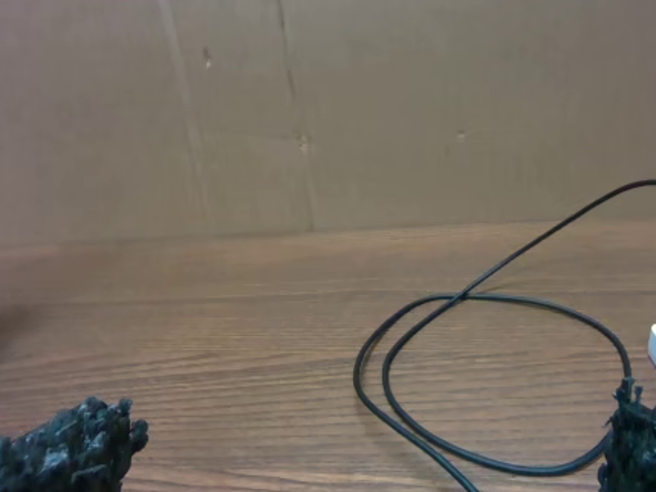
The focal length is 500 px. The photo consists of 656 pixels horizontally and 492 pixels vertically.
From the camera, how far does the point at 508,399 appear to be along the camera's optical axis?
13.23 inches

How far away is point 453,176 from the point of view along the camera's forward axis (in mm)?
593

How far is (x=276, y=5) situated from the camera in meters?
0.56

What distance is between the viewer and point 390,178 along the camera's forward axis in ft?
2.01

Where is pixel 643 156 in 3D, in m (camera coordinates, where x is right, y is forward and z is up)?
(0.361, 0.536, 0.103)

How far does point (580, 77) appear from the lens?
0.52m

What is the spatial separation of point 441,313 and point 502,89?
27.3cm

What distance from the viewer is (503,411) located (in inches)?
12.87

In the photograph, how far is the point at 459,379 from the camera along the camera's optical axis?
364 mm

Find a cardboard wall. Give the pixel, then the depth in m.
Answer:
[378, 95], 0.573 m

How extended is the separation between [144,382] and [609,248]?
1.549 feet

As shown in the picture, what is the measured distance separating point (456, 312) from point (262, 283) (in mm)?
217

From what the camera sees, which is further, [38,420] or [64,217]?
[64,217]

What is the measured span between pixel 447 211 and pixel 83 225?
0.51m

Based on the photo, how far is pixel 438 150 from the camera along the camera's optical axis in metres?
0.58

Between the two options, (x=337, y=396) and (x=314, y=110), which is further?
(x=314, y=110)

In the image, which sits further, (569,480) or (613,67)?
(613,67)

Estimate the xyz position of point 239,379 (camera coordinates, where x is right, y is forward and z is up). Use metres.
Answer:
(-0.070, 0.408, -0.108)
